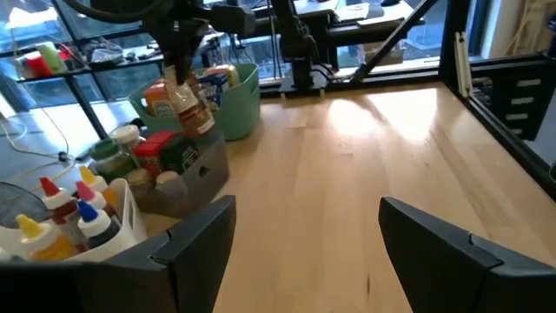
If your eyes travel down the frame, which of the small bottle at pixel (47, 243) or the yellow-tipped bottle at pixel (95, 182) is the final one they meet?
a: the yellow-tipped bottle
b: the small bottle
b: the small bottle
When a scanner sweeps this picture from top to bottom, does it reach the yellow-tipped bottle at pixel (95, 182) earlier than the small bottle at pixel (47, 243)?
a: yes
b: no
a: yes
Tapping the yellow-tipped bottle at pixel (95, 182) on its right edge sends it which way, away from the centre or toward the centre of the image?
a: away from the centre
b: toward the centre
a: away from the centre
